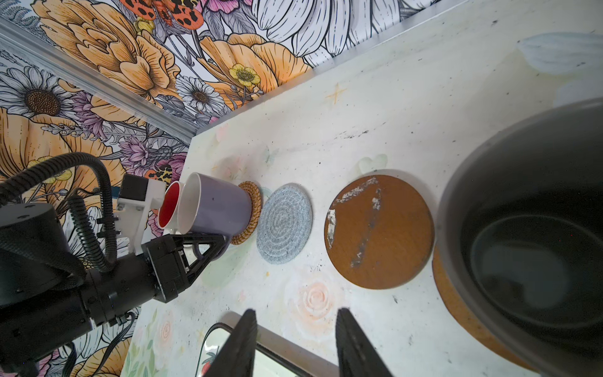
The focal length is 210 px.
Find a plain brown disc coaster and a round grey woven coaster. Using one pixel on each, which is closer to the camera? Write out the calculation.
Plain brown disc coaster: at (380, 242), depth ≈ 20.6 cm
Round grey woven coaster: at (285, 217), depth ≈ 30.3 cm
Comparison: 20.6 < 30.3
Answer: plain brown disc coaster
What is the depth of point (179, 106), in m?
0.611
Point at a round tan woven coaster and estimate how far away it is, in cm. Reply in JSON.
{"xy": [237, 241], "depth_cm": 36.4}
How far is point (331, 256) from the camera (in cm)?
23.5
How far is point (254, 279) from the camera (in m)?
0.318
